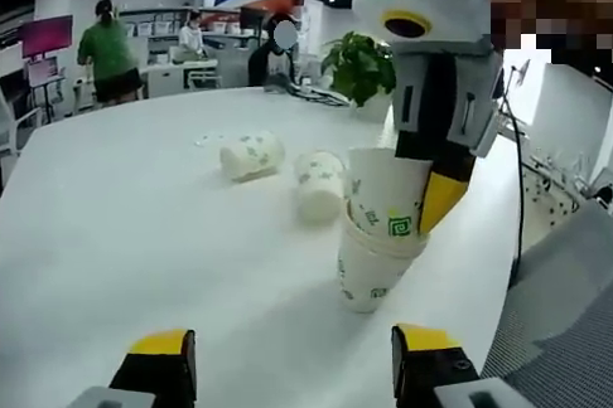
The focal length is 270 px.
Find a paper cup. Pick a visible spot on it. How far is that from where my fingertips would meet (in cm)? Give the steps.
Where the fingertips would meet: at (285, 312), depth ≈ 12.4 cm
Paper cup: at (256, 154), depth ≈ 39.3 cm
Ahead = object depth - fingertip depth = 39.3 - 12.4 = 26.9 cm
Right of the fingertips ≈ -4.8 cm
Down from the fingertips ≈ -13.3 cm
Distance = √(ahead² + right² + down²) = √(26.9² + (-4.8)² + (-13.3)²) = 30.4 cm
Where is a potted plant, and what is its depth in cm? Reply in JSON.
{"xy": [361, 62], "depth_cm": 73.9}
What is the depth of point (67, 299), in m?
0.189
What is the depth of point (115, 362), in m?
0.156
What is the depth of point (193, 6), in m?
3.634
